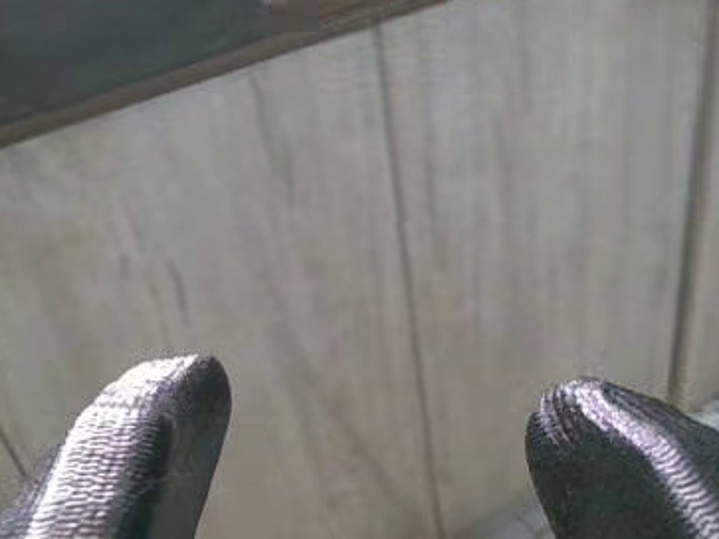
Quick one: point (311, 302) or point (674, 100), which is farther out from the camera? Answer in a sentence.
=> My answer is point (674, 100).
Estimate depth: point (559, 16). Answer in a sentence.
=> It's about 73.5 cm away.
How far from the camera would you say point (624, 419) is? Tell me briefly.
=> 8.4 cm from the camera.
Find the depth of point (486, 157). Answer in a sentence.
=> It's 76.4 cm away.
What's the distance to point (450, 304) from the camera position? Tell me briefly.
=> 82.5 cm.
